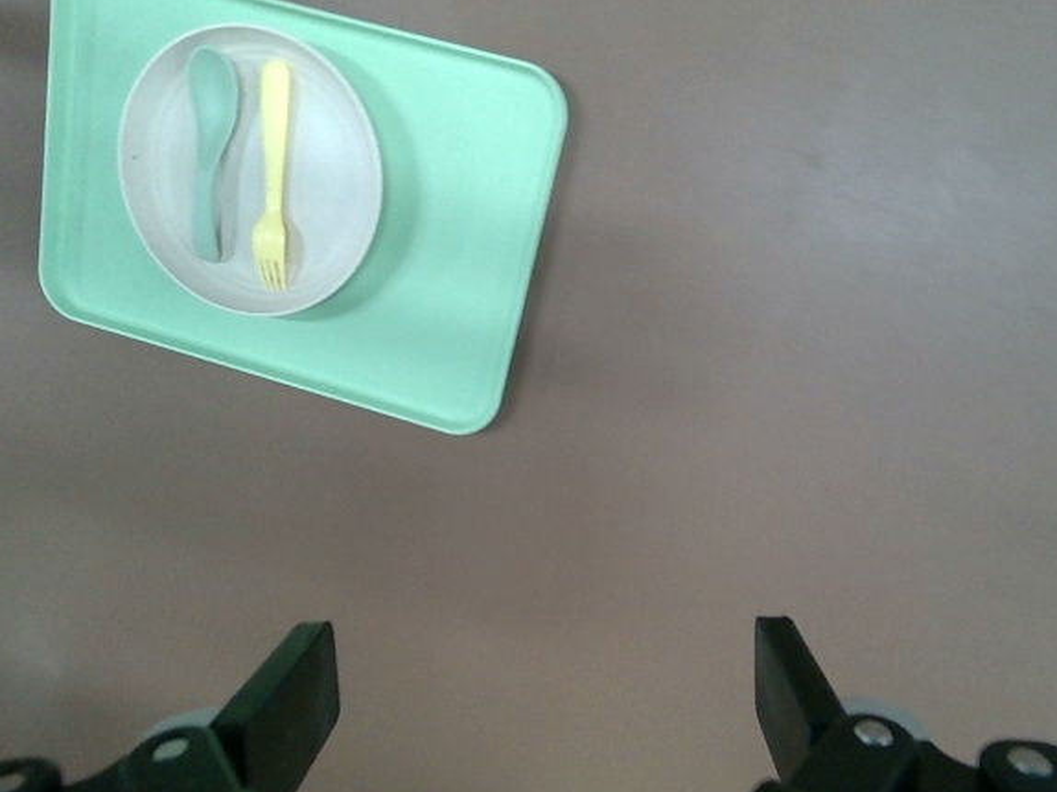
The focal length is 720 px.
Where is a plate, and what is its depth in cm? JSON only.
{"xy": [334, 155], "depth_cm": 50.1}
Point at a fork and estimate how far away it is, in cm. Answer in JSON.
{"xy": [277, 72], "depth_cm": 48.3}
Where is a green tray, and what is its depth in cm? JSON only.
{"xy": [411, 341], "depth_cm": 52.7}
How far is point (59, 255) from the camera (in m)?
0.547
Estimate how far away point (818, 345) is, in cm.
48.4
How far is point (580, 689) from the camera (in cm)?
57.8
